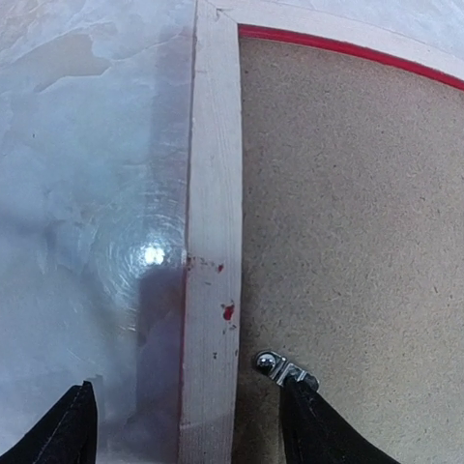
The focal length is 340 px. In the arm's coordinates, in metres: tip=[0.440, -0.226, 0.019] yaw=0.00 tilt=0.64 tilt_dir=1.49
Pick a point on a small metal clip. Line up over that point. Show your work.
Small metal clip: pixel (284, 368)
Spot straight below the gripper: (187, 401)
Error right in the picture ~ 0.030 m
Error up in the picture ~ 0.009 m
Picture right, in the arm's axes = (cos(yaw), sin(yaw)) = (cos(0.00), sin(0.00)) = (1.000, 0.000)
Picture up, in the arm's axes = (-sin(yaw), cos(yaw)) = (0.000, 1.000)
Move = error right * picture right + error up * picture up = 0.030 * (1.000, 0.000) + 0.009 * (0.000, 1.000) = (0.030, 0.009) m
Goal = tip + move = (0.440, -0.226) + (0.030, 0.009) = (0.470, -0.217) m
Length of the move = sqrt(0.030**2 + 0.009**2) = 0.031 m
Lined up before moving (within 0.02 m)? 0.031 >= 0.02, so no
